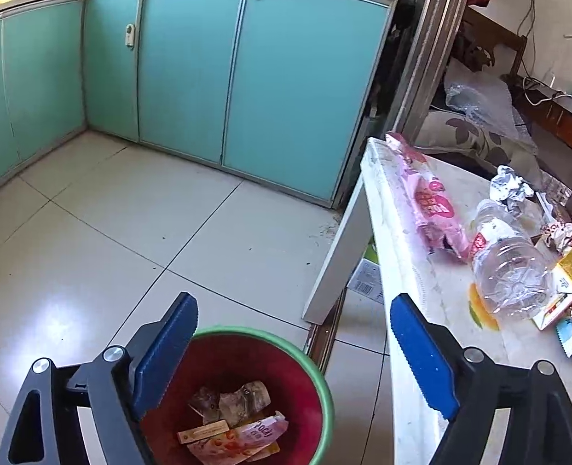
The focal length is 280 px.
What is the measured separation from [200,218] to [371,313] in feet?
1.92

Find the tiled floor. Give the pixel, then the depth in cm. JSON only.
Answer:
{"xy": [87, 245], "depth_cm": 69.1}

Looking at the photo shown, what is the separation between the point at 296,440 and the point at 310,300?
0.32 m

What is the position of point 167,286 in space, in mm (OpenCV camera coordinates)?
(-303, 138, 669)

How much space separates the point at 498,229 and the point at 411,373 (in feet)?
0.47

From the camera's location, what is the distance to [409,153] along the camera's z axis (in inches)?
11.63

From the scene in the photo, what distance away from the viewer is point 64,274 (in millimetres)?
601

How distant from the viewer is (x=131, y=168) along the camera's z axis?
0.98 metres

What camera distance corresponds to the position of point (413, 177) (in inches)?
10.09

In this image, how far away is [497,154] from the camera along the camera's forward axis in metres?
0.62

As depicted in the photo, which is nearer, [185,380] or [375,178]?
[375,178]

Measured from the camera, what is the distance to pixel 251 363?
41.4 centimetres

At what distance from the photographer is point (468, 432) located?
0.04 m

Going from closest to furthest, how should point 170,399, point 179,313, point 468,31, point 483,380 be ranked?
point 483,380
point 179,313
point 170,399
point 468,31

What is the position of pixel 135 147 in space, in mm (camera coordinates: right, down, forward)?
(-672, -369, 1087)

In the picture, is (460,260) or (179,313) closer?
(179,313)

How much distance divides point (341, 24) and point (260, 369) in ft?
2.71

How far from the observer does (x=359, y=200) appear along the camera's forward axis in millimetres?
420
